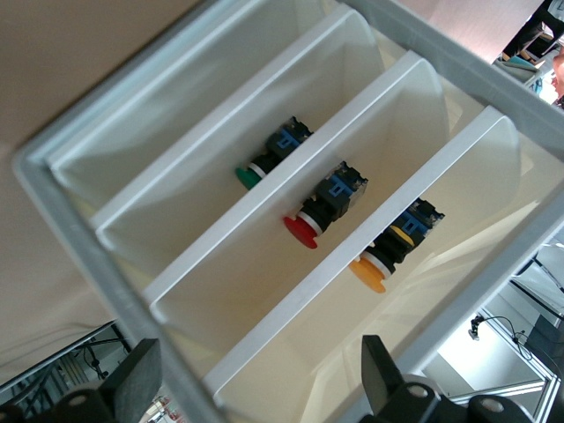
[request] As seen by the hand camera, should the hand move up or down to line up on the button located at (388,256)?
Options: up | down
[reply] up
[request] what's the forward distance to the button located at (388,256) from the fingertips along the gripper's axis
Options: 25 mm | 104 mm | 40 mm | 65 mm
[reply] 104 mm
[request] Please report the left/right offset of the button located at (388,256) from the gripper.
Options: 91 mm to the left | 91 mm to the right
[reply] 91 mm to the right
